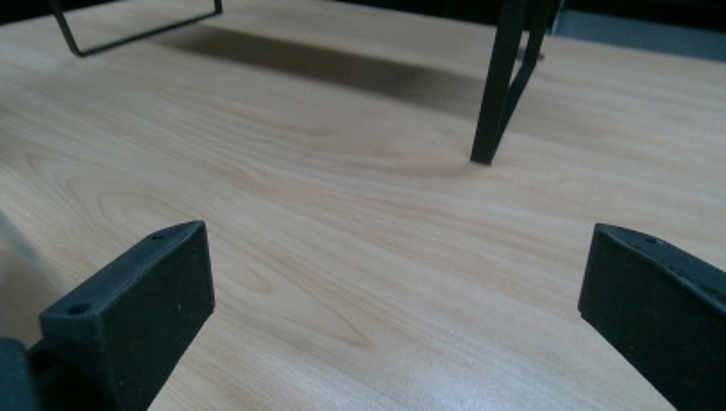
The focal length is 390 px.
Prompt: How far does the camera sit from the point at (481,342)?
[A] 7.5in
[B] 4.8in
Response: B

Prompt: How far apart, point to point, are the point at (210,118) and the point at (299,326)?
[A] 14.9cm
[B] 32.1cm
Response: A

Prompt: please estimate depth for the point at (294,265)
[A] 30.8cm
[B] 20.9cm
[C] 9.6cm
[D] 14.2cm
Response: D

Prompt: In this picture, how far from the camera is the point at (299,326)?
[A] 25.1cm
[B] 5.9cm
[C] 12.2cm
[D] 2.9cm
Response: C

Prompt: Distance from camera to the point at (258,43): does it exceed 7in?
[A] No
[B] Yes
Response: B

